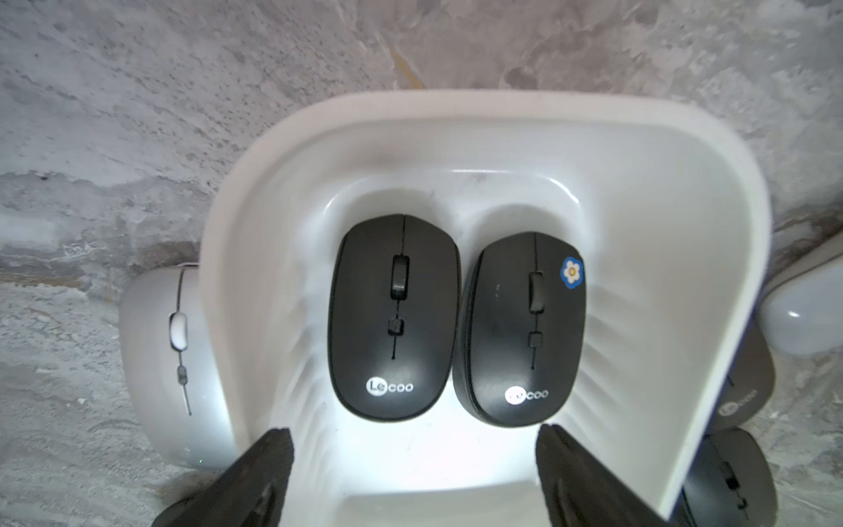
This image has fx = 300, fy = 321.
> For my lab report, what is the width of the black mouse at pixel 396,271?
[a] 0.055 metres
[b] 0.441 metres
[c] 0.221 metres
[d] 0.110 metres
[a] 0.055 metres
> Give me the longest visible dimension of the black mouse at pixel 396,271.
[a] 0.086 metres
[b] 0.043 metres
[a] 0.086 metres
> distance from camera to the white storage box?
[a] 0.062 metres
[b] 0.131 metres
[b] 0.131 metres
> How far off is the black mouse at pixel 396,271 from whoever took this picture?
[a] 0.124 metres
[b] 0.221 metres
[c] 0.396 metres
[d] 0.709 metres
[a] 0.124 metres
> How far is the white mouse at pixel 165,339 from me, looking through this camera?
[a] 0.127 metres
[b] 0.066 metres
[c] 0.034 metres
[a] 0.127 metres
